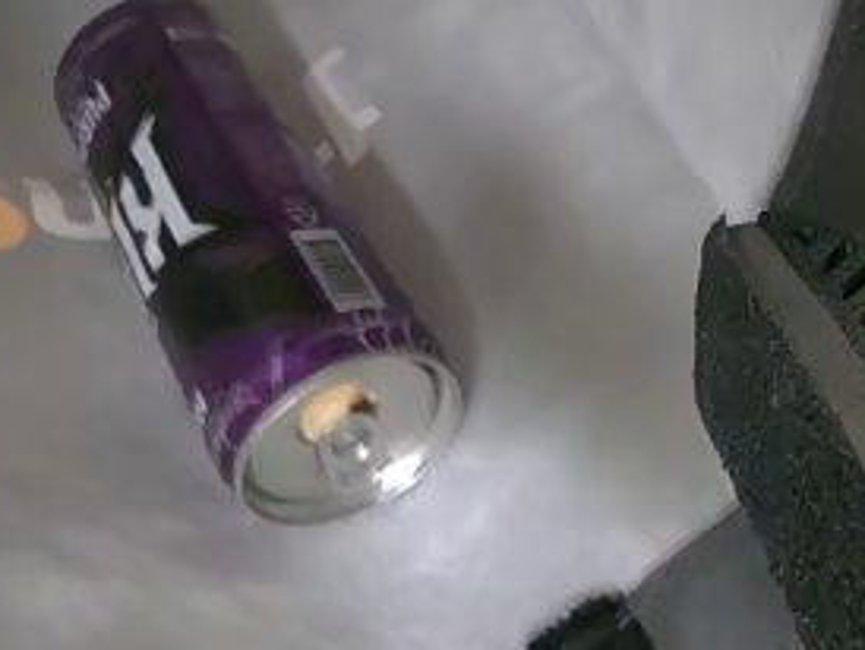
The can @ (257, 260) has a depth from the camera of 11 inches.
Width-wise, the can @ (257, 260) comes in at 2 inches.
